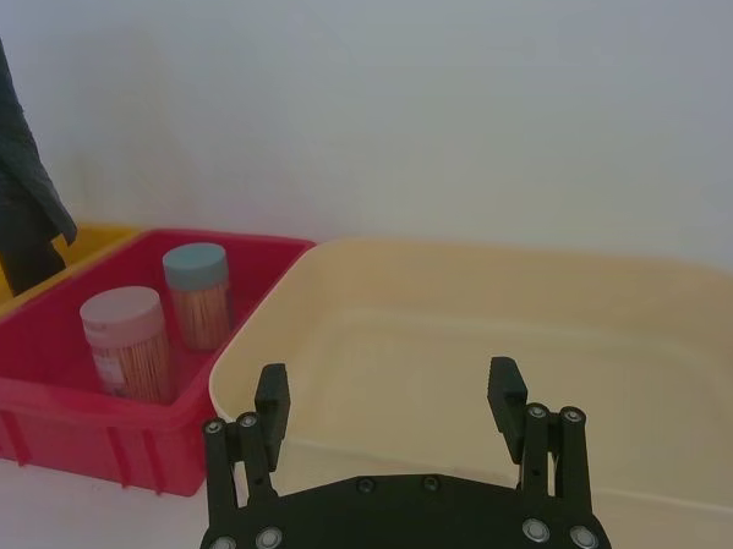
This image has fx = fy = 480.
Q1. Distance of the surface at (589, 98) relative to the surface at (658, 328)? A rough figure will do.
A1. 173 mm

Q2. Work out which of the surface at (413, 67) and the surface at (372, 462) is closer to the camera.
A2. The surface at (372, 462)

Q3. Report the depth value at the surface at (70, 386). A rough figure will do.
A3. 361 mm

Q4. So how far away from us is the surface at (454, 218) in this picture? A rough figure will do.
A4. 384 mm

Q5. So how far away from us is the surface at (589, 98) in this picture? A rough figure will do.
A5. 315 mm

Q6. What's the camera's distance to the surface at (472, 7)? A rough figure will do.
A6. 311 mm

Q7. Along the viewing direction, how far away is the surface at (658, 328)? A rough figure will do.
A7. 351 mm

